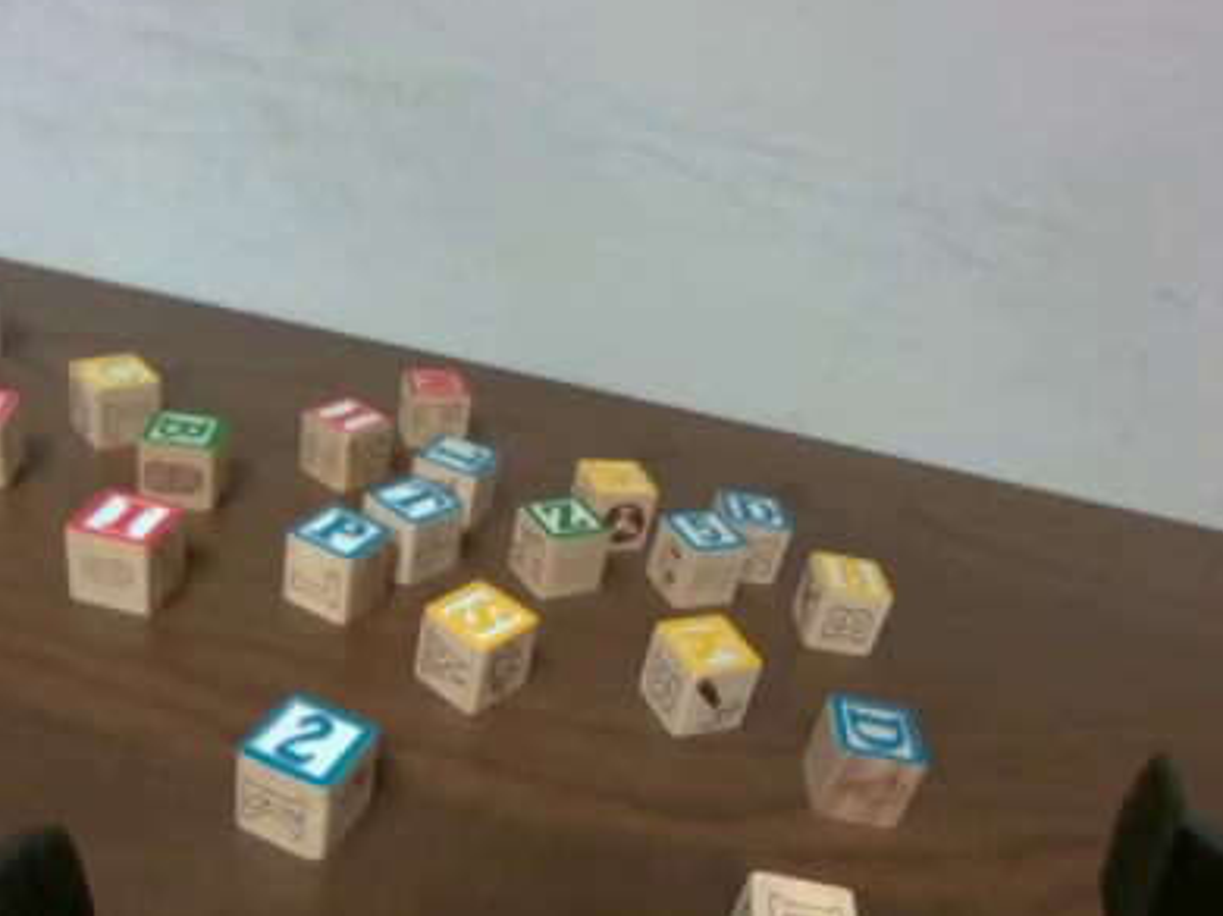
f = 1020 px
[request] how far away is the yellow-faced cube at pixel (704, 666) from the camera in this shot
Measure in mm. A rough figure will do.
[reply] That's 358 mm.
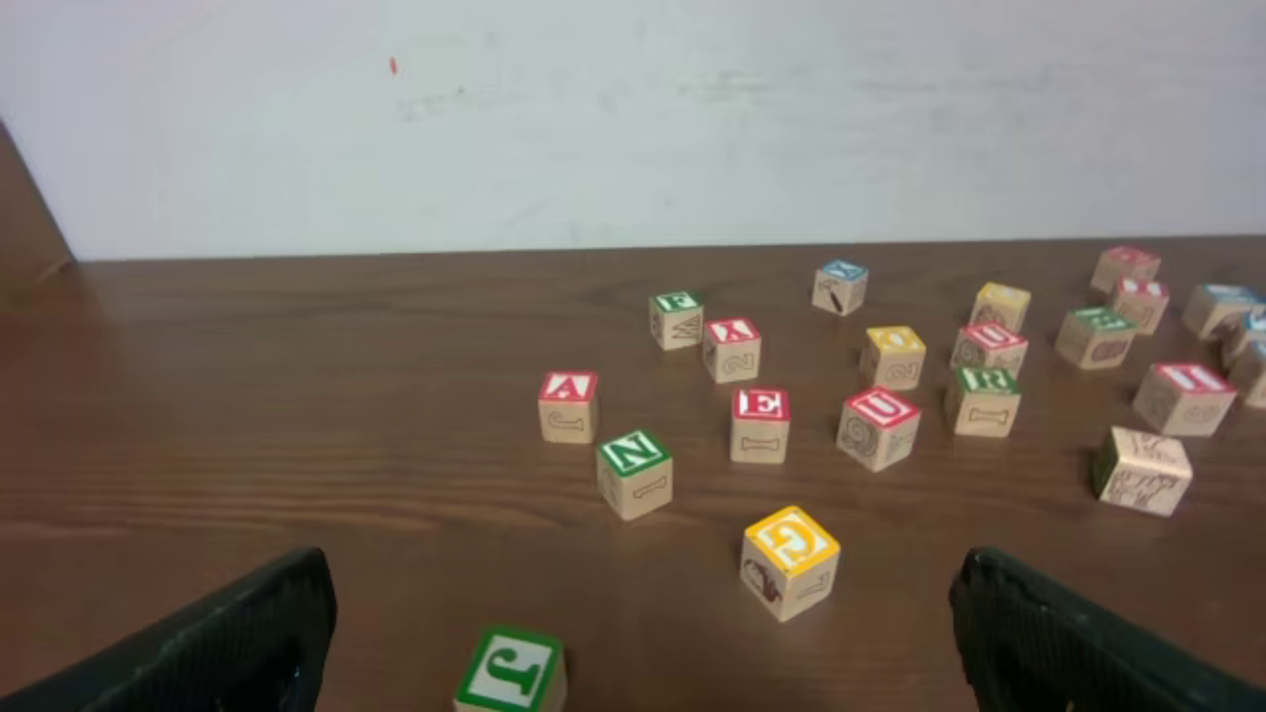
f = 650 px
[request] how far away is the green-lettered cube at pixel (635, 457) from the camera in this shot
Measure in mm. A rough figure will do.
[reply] That's 319 mm.
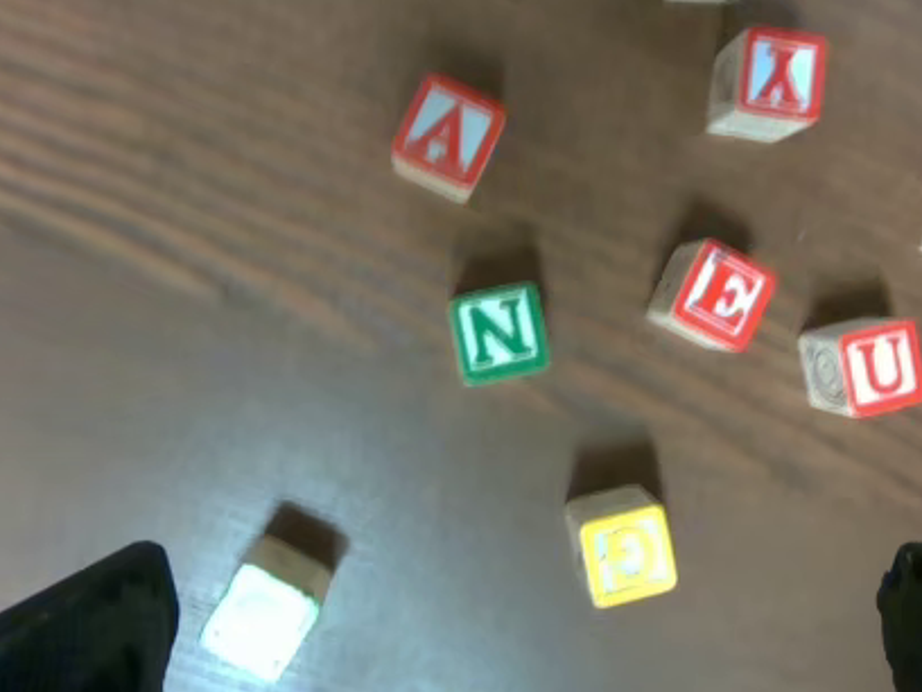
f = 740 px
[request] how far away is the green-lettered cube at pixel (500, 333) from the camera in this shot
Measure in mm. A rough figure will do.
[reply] That's 246 mm.
